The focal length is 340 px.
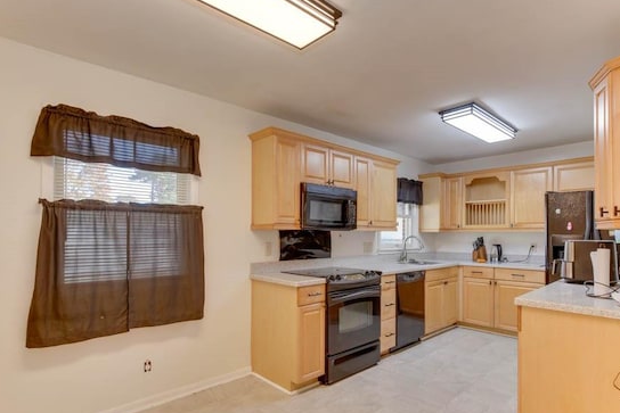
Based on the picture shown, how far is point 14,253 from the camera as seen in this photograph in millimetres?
2037

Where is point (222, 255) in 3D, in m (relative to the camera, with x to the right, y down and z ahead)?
(-0.80, 0.45, 3.04)

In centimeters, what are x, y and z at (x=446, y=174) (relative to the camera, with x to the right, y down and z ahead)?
(211, -49, 547)

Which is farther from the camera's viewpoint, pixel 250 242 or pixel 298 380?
pixel 250 242

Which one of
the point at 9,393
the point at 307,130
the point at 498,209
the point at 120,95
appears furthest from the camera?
the point at 498,209

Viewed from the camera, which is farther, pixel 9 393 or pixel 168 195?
pixel 168 195

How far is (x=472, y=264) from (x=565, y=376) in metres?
2.99

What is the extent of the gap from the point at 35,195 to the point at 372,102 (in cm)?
276

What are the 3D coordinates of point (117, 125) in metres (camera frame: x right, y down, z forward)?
(-1.42, -0.59, 2.44)

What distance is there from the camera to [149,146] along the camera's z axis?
259cm

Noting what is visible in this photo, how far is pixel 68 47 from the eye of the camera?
85.4 inches

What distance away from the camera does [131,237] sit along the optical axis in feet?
8.05

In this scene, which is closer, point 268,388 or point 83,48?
point 83,48

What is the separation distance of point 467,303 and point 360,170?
2.54 metres

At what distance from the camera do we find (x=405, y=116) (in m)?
3.61

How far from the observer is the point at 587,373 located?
191 centimetres

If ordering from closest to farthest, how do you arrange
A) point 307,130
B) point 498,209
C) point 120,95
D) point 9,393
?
1. point 9,393
2. point 120,95
3. point 307,130
4. point 498,209

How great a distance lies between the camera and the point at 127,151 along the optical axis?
247 cm

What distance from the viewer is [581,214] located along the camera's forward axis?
3911 millimetres

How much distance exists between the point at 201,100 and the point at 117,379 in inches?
92.0

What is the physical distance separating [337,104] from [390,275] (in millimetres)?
1909

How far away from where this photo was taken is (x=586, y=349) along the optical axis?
192 centimetres

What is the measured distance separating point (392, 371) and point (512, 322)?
2.06 metres
